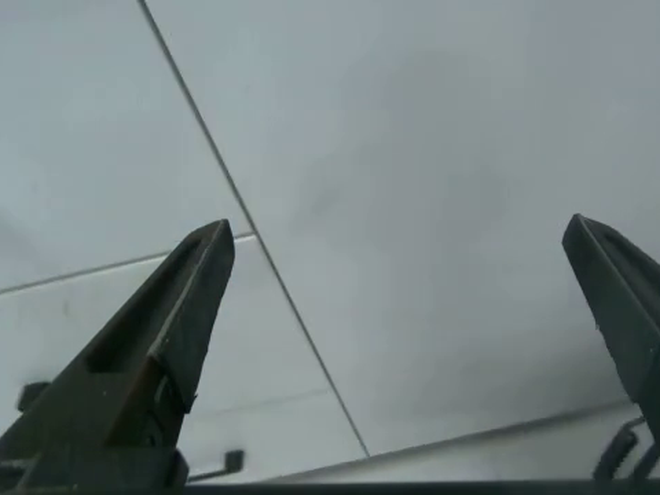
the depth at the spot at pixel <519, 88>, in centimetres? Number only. 21.5
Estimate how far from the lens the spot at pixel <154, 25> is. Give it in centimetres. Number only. 18.4
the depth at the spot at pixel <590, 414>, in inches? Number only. 25.2
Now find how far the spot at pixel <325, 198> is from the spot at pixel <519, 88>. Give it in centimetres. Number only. 11.5
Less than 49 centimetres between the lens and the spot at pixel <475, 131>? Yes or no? yes
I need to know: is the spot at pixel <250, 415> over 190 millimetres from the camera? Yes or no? yes
